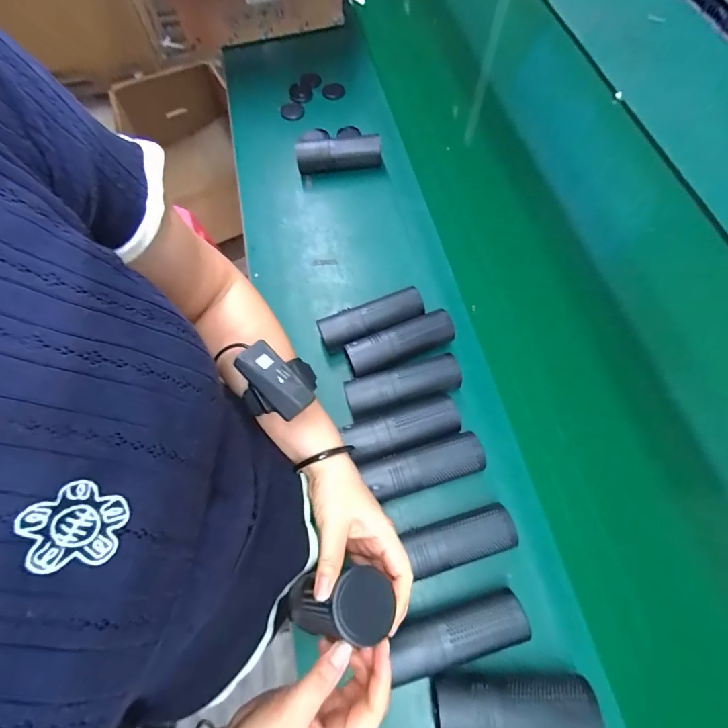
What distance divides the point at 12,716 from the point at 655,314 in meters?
0.93

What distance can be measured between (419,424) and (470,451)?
0.241ft

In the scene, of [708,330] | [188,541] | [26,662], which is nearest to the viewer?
[26,662]

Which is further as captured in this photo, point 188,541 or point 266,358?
point 266,358

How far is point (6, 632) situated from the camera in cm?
13.8

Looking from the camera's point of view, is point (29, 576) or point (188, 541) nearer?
point (29, 576)

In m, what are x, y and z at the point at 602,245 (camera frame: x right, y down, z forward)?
(0.511, -0.253, 0.815)

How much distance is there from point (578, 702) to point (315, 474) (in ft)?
1.19

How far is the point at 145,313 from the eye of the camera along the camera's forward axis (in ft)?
0.63

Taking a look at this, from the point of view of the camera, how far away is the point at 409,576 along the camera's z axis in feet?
1.04

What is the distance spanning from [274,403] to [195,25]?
3.597ft

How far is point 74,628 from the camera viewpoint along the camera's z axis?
5.94 inches

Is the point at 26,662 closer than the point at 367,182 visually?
Yes

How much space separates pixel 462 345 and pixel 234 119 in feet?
2.37

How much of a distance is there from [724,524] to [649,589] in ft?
0.46

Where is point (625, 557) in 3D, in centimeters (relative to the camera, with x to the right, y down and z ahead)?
(40.1, 29.8, 58.2)

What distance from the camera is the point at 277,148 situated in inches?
31.36

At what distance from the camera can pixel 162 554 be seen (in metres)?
0.18

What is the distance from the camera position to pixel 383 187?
29.55 inches

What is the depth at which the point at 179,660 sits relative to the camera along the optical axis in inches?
11.25

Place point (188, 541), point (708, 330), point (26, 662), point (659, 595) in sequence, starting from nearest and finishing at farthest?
point (26, 662)
point (188, 541)
point (659, 595)
point (708, 330)

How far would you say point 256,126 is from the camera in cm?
83.5

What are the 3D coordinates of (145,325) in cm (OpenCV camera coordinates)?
(-10.9, -1.9, 18.9)
